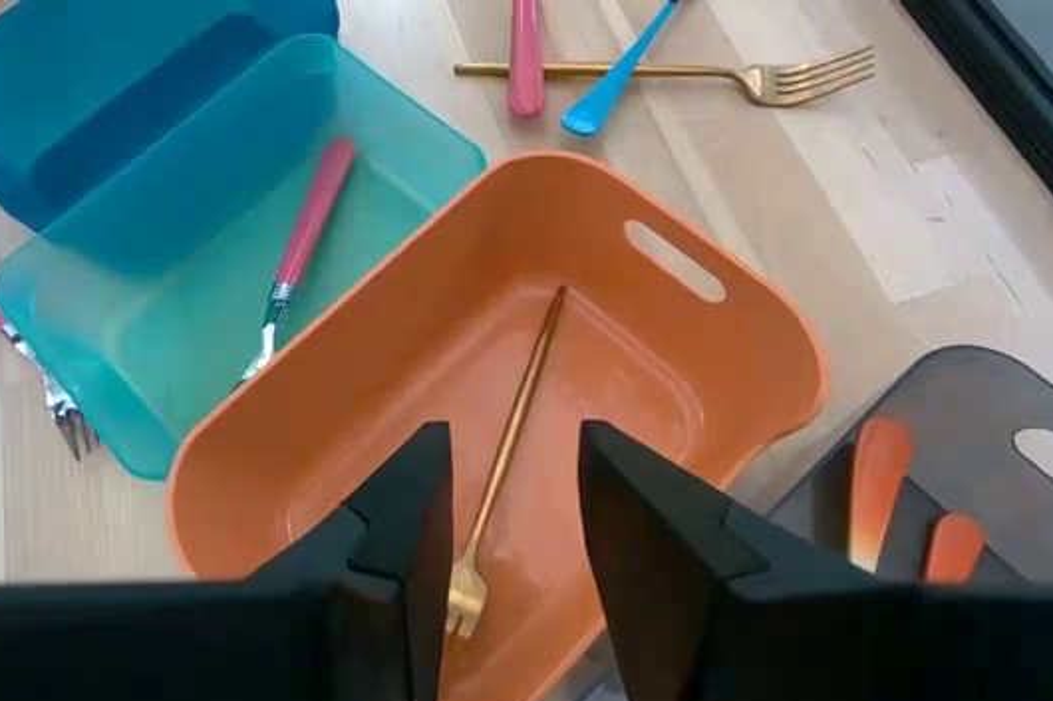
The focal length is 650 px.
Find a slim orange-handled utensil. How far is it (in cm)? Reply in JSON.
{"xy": [958, 539], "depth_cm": 25.2}
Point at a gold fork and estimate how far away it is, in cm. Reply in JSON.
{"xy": [781, 86], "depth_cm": 34.3}
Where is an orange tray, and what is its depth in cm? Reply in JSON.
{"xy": [690, 368], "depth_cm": 28.2}
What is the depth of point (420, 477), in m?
0.08
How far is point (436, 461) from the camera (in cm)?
8.9
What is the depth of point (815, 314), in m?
0.30
